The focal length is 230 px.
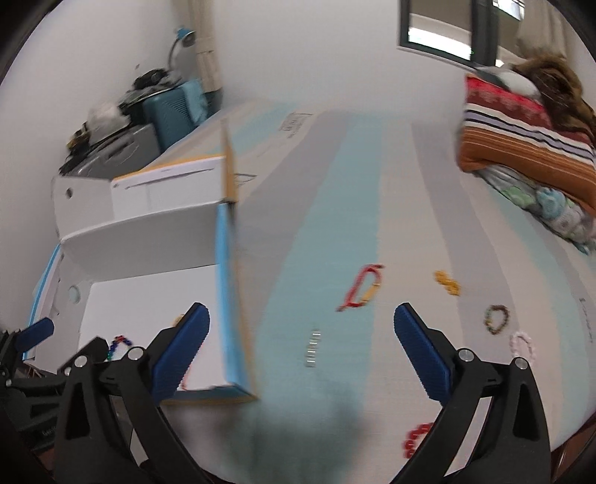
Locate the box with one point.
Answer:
(224, 290)

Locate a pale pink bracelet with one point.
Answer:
[522,344]

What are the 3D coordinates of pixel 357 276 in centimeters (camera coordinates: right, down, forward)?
(8.2, 5.2, 34.9)

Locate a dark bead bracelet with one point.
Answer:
(496, 319)

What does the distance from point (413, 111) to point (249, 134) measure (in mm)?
807

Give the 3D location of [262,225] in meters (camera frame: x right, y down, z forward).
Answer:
(-0.081, -0.033, 0.440)

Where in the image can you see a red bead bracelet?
[415, 443]

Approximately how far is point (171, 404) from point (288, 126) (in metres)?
0.981

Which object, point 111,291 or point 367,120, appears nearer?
point 111,291

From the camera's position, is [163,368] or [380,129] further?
[380,129]

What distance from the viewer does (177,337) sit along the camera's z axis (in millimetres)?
77

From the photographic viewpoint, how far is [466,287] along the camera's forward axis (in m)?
0.328

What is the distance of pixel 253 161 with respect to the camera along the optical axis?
0.672 m

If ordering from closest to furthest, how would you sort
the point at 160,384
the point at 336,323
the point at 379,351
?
the point at 160,384, the point at 379,351, the point at 336,323

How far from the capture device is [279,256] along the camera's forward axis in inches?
14.94

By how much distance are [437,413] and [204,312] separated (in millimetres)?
297

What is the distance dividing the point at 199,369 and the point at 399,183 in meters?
0.620

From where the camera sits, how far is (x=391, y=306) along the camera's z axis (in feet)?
1.014

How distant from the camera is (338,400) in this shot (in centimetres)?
22.1

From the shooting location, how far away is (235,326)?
0.206 metres

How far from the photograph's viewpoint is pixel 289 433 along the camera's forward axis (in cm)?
19.2
